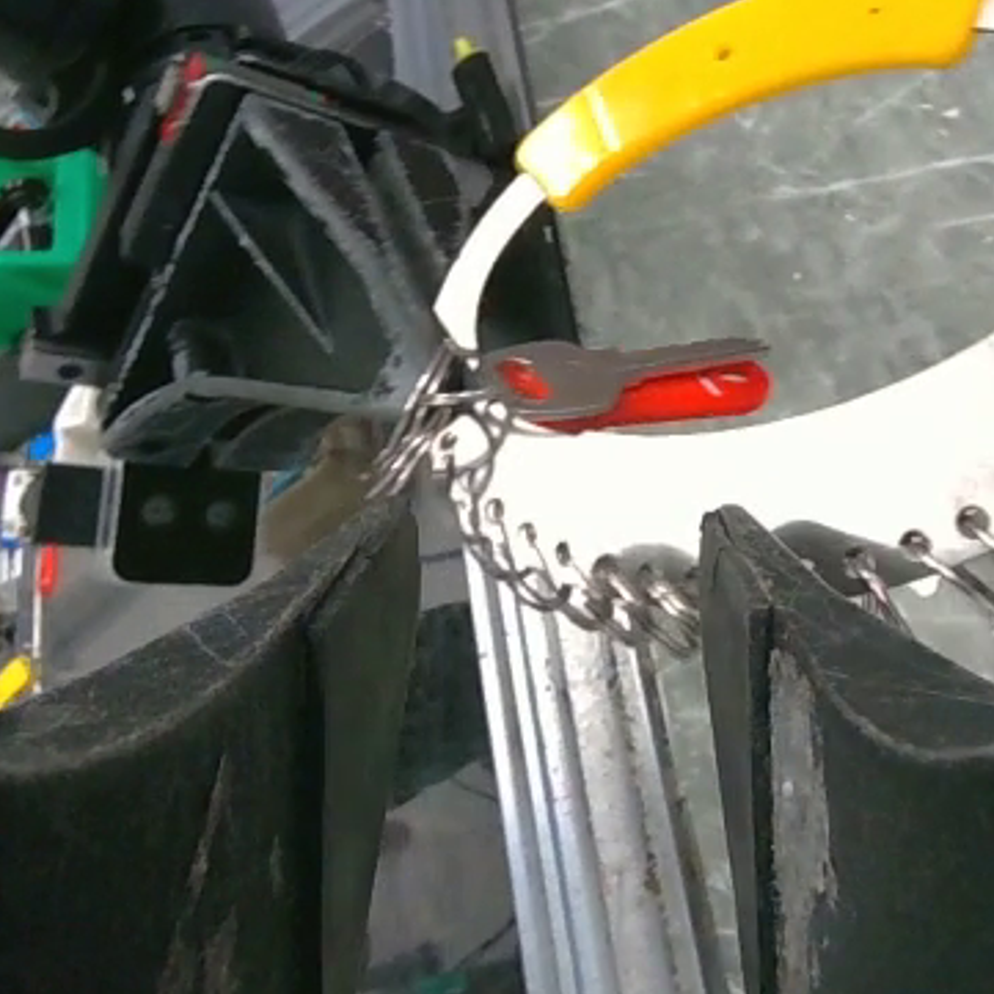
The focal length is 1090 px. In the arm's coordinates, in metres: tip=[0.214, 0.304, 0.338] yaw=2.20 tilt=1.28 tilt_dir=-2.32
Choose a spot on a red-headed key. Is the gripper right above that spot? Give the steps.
Red-headed key: at (623, 389)
Spot straight below the gripper: (645, 532)
Gap right in the picture ~ -0.008 m
Gap up in the picture ~ 0.025 m
Picture right, in the arm's axes = (cos(yaw), sin(yaw)) = (cos(2.20), sin(2.20)) = (-0.589, 0.808)
Picture up, in the arm's axes = (-sin(yaw), cos(yaw)) = (-0.808, -0.589)
Move = gap right * picture right + gap up * picture up = -0.008 * (-0.589, 0.808) + 0.025 * (-0.808, -0.589) = (-0.015, -0.021) m
Target = tip + move = (0.214, 0.304) + (-0.015, -0.021) = (0.199, 0.283) m
Length of the move = sqrt((-0.015)**2 + (-0.021)**2) = 0.026 m
Lined up (within 0.02 m)? 0.026 >= 0.02, so no
